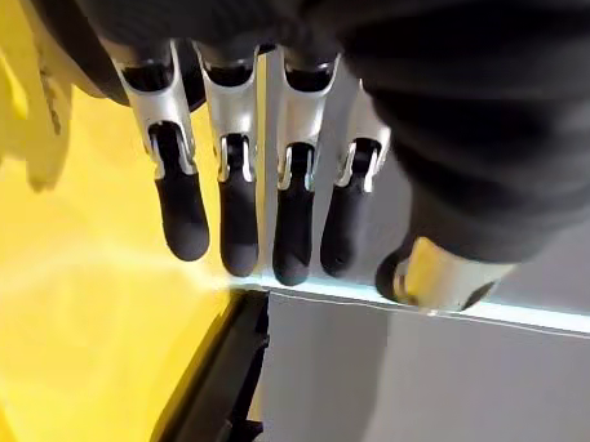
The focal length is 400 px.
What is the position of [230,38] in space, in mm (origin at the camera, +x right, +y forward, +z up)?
(-12, 77, 33)

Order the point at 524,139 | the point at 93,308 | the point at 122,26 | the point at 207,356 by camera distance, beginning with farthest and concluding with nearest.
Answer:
1. the point at 207,356
2. the point at 93,308
3. the point at 122,26
4. the point at 524,139

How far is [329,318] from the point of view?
39.96 inches

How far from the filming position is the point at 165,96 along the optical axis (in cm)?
11.1

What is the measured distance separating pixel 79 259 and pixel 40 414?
73mm

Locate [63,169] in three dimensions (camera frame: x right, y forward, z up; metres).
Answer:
(-0.103, 0.175, 0.023)

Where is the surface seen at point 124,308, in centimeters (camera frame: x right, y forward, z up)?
(-10.4, 23.4, -5.3)

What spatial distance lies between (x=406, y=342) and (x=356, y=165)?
942 millimetres

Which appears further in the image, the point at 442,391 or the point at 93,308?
the point at 442,391

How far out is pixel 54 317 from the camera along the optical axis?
0.571 feet

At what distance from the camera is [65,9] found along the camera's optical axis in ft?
0.485

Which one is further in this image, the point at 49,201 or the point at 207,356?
the point at 207,356

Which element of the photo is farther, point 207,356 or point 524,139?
point 207,356

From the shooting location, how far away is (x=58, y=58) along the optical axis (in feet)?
0.541

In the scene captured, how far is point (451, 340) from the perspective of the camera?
970mm

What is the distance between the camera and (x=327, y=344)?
3.430 ft

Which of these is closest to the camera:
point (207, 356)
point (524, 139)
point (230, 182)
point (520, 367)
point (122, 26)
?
point (524, 139)

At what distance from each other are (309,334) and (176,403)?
0.749 meters

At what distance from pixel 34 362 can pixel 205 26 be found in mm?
162

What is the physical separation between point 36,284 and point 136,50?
4.81 inches

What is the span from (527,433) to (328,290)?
0.644m

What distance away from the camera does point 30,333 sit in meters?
0.160

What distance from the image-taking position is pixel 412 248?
9.0 cm
